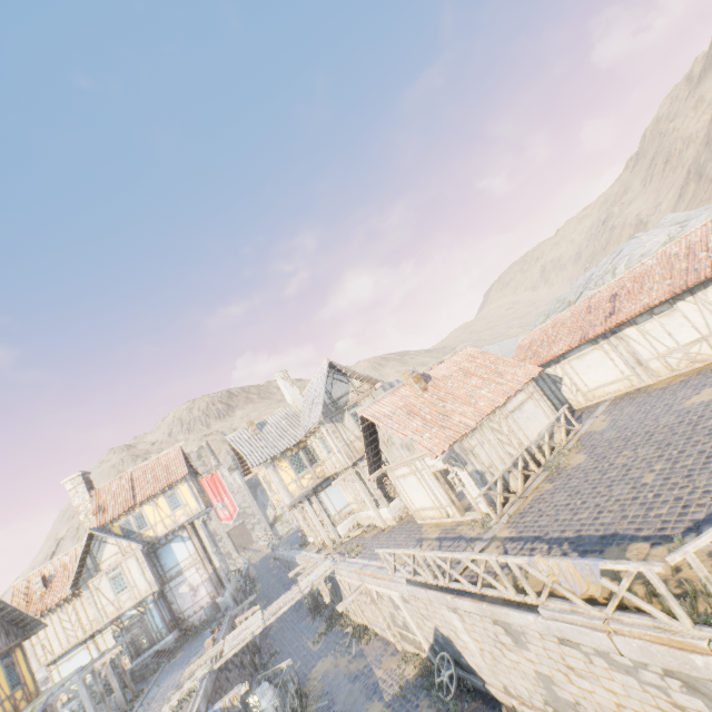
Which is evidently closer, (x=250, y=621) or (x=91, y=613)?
(x=250, y=621)

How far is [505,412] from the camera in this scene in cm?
1485

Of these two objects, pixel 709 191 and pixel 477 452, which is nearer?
pixel 477 452

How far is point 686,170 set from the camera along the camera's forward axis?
5984cm

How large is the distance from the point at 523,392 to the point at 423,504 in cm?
682

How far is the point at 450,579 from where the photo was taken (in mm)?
10211

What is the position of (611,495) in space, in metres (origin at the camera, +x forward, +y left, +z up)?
(9.70, -6.96, -3.81)

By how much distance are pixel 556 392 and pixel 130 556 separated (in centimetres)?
3006

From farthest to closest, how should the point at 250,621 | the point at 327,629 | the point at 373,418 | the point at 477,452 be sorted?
the point at 327,629
the point at 250,621
the point at 373,418
the point at 477,452

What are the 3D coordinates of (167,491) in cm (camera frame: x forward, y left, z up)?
(2752, 1457, -1045)

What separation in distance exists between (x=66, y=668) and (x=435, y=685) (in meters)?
27.5

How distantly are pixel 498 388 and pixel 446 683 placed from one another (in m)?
10.8

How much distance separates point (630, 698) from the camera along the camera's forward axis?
6355 millimetres

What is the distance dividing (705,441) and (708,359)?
6.53 metres

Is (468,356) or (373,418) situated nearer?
(373,418)

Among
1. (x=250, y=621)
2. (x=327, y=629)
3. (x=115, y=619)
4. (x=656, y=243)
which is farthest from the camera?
(x=656, y=243)

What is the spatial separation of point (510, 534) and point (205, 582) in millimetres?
24916

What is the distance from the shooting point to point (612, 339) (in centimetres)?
1611

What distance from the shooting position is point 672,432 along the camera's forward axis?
425 inches

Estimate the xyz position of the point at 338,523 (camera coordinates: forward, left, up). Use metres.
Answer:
(23.50, 1.14, -11.05)

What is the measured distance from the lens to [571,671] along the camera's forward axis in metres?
7.33

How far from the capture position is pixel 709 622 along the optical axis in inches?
205

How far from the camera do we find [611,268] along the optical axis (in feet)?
91.6
